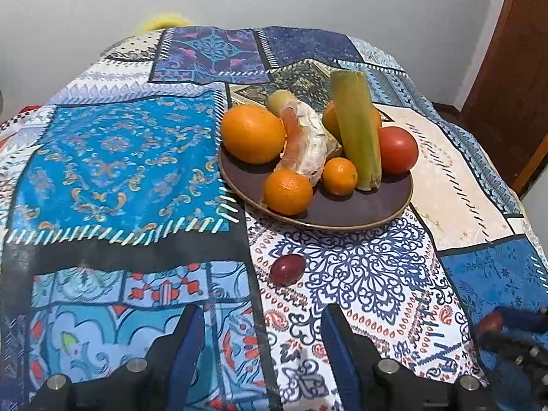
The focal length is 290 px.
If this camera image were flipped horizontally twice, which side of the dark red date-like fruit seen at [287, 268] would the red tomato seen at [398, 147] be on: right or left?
Right
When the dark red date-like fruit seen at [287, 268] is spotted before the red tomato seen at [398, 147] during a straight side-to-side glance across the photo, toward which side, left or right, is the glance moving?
Right
